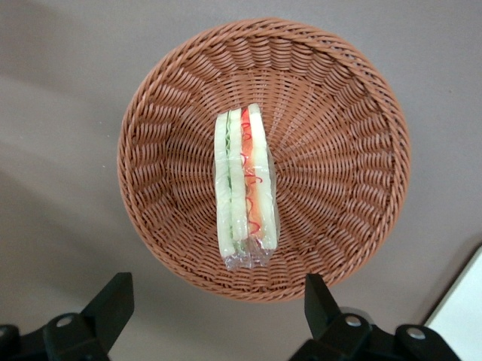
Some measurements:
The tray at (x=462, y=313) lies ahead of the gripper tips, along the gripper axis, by 19.8 cm.
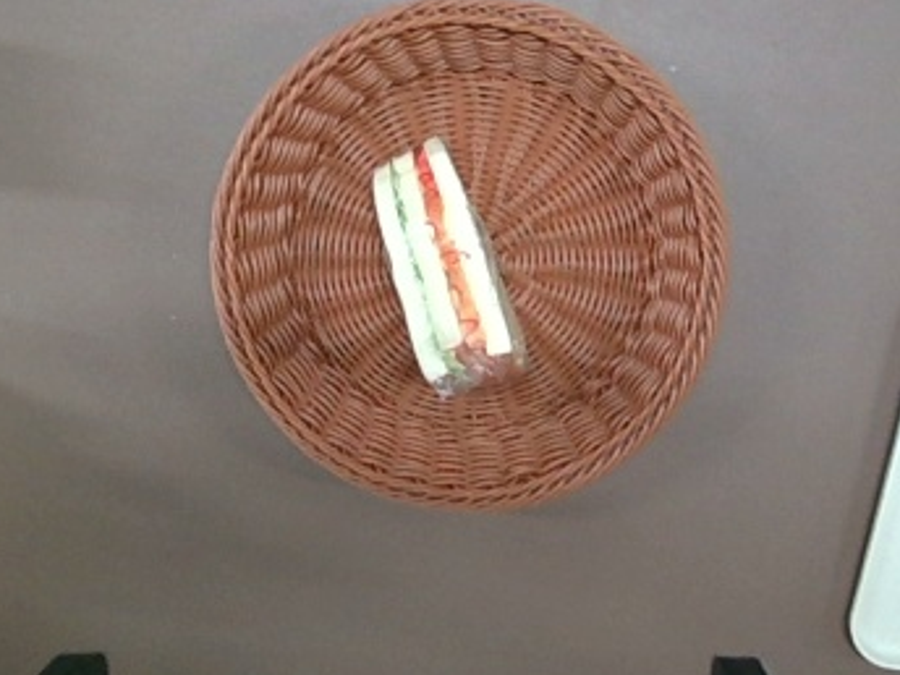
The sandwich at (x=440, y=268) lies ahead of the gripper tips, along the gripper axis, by 38.3 cm.
